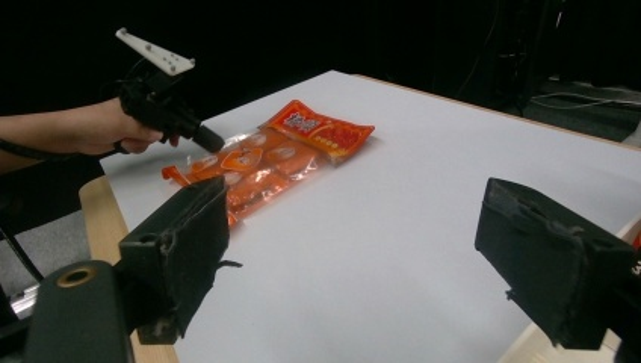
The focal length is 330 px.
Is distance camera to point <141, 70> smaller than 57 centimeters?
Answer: yes
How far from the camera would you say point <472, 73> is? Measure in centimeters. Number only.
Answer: 148.0
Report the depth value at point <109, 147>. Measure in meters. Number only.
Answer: 0.452
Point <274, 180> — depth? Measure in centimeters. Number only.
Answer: 42.1
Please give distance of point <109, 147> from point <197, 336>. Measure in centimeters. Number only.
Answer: 32.0
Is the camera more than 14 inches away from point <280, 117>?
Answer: yes
